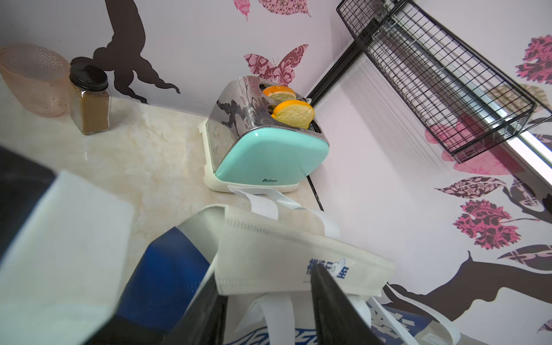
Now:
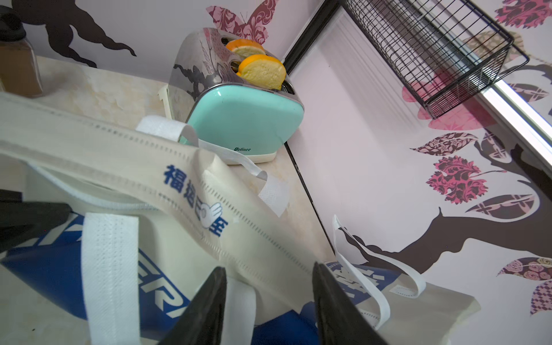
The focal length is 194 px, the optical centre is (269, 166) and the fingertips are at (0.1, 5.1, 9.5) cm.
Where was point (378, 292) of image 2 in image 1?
[411, 338]
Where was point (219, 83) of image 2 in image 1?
[257, 126]
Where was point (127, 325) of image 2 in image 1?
out of view
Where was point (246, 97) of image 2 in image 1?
[280, 137]
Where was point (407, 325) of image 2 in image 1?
out of view
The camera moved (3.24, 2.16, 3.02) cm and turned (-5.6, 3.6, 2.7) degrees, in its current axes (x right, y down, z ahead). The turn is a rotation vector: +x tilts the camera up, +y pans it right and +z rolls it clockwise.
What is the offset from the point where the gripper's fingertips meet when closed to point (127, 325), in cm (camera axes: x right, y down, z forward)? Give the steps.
In image 1: out of view, so can't triangulate
Depth by eye ≈ 10.5 cm
Right of the camera ≈ -7.7 cm
Down from the camera ≈ 8.1 cm
From the fingertips = (right, down, depth) - fingertips = (-7.7, 8.1, 10.5) - (0.1, 5.1, 9.5) = (-7.8, 3.0, 1.0) cm
If I closed now, would that point be between the fingertips? no
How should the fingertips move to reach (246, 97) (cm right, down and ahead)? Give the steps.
In image 1: (280, 137)
Lens distortion: small, but non-square pixels can throw off triangulation
Depth by eye ≈ 31.1 cm
Right of the camera ≈ -3.6 cm
Down from the camera ≈ -10.3 cm
From the fingertips = (right, down, depth) - fingertips = (-3.6, -10.3, 31.1) - (0.1, 5.1, 9.5) = (-3.7, -15.4, 21.6) cm
If I closed now, would that point be between the fingertips? no
